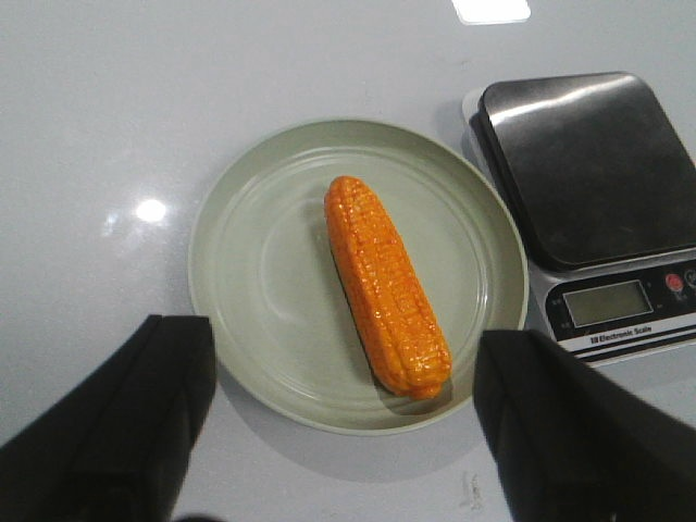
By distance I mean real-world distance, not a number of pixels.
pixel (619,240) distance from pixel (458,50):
0.20m
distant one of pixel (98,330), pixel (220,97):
pixel (220,97)
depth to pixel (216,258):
0.31m
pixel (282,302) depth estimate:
0.31m
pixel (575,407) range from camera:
0.08m
